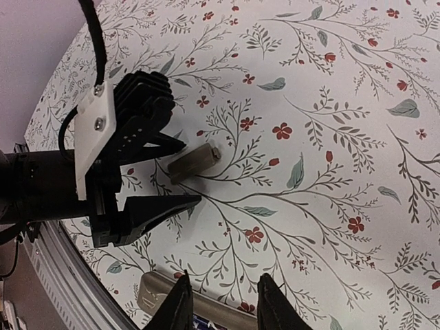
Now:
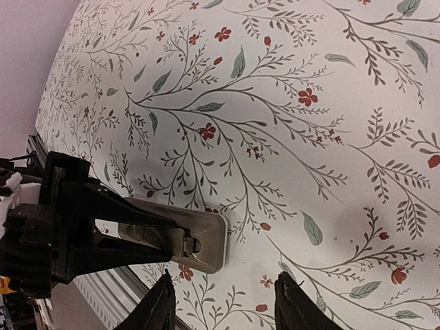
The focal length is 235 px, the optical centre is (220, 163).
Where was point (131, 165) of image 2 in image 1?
[156, 240]
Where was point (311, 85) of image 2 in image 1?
[361, 214]
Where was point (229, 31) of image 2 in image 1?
[290, 130]
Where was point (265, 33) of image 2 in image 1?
[328, 146]
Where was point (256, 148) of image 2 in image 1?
[302, 262]
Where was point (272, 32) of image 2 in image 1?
[335, 148]
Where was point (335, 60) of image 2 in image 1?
[386, 194]
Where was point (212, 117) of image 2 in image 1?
[261, 222]
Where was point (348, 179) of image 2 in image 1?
[372, 295]
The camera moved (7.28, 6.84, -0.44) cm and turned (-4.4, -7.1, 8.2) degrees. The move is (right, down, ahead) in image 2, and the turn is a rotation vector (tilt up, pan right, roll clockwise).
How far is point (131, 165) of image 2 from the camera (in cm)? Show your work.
Match in image 1: (156, 240)
Lens distortion: too large to triangulate
Depth ~ 25.3 cm
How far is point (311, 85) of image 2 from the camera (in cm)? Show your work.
Match in image 1: (361, 214)
Lens distortion: too large to triangulate
Depth ~ 15.7 cm
